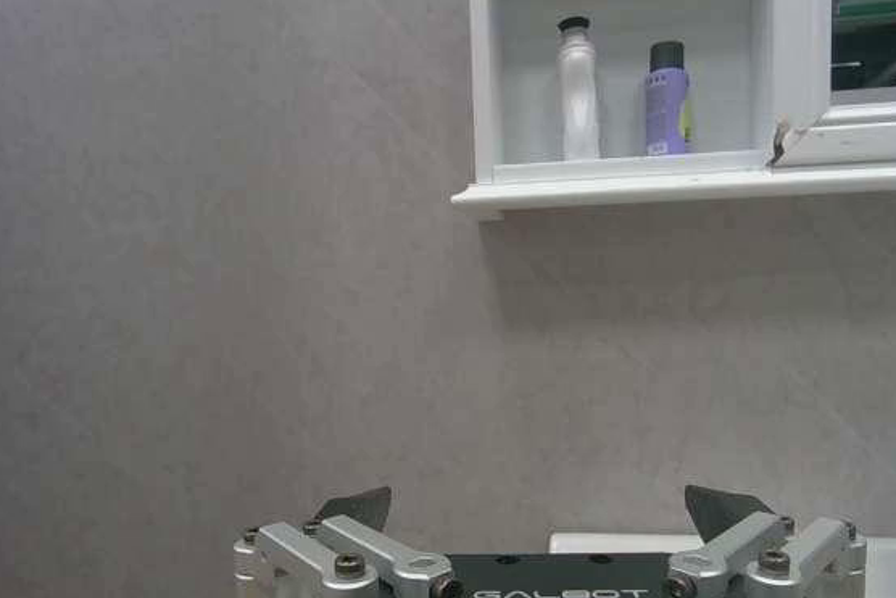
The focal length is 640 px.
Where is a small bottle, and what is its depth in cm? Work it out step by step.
Position in the image: (577, 55)
Endpoints: (574, 16), (581, 158)
Apparent span = √((581 − 574)² + (158 − 16)²) = 142 px
Physical span ≈ 14.5 cm
Distance = focal length × physical span / apparent span = 640 × 14.5 / 142 = 65.4 cm
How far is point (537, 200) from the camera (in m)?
0.593
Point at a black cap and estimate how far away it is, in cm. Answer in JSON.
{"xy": [667, 53], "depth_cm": 63.4}
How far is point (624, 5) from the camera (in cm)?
68.2
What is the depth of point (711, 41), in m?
0.672
